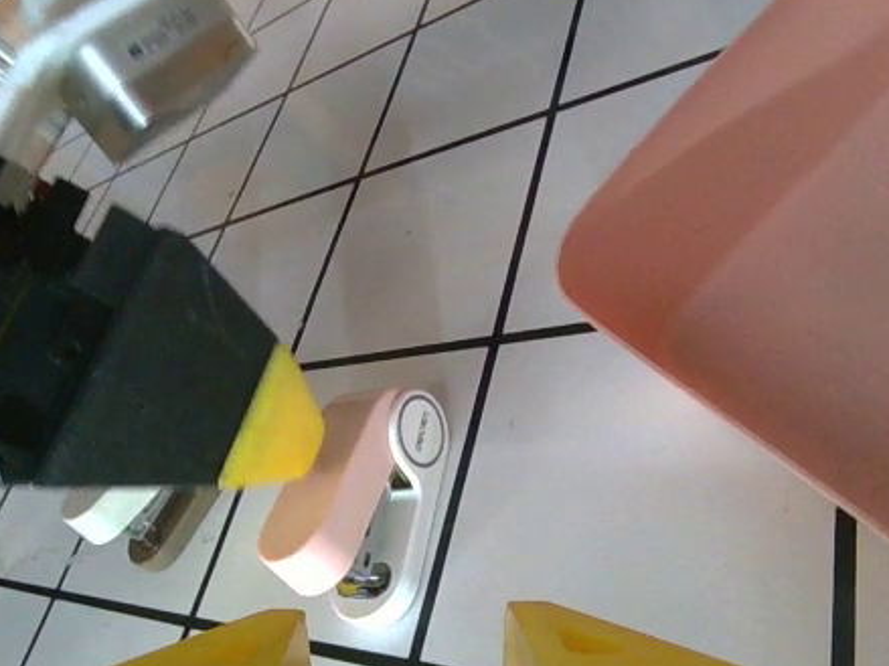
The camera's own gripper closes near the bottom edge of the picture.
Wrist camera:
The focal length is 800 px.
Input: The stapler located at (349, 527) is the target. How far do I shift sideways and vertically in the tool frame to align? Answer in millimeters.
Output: left 12 and down 59
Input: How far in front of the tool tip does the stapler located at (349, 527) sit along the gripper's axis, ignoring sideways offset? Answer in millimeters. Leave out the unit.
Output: 95
